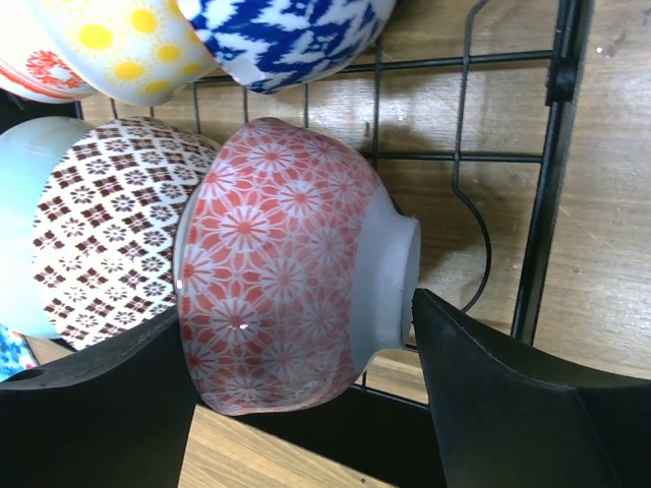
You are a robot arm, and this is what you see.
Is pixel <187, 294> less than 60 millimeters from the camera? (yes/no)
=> No
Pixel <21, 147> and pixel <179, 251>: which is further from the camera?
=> pixel <21, 147>
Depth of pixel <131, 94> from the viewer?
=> Looks like 159 millimeters.
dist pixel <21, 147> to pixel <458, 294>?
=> My estimate is 215 millimeters.
